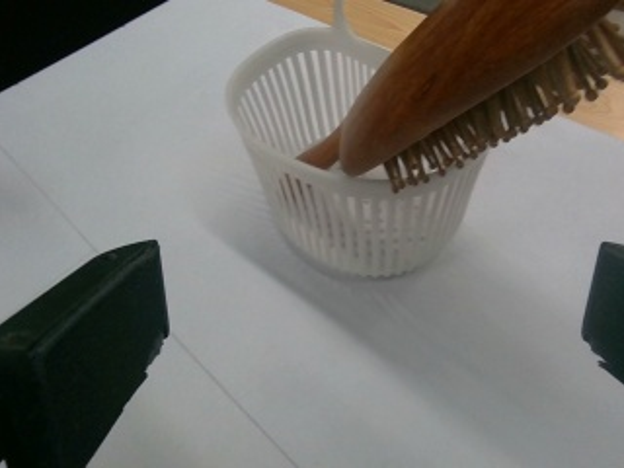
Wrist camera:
Query: So how far is the basket at [357, 184] from the spot at pixel [453, 121]? [m] Just the number.
Result: 0.052
Query: Need depth of the basket at [357, 184] from the camera. [m] Just the number.
Result: 0.178
Query: How far is the spot at pixel [605, 221] from me, looking through this camera? [m] Just the number.
Result: 0.254
Query: Range to the spot at pixel [453, 121]? [m] Just the number.
Result: 0.136
Query: depth from camera for the spot at pixel [445, 174]
[m] Just the number.
Result: 0.171
Query: How far into the scene is the spot at pixel [330, 270], counting from the camera? [m] Just the number.
Result: 0.262
Query: Is the spot at pixel [363, 408] nearer to the point the photo was taken from than the spot at pixel [168, 75]?
Result: Yes.
Query: What's the distance to the spot at pixel [406, 410] from the camera position? [m] Just the number.
Result: 0.210
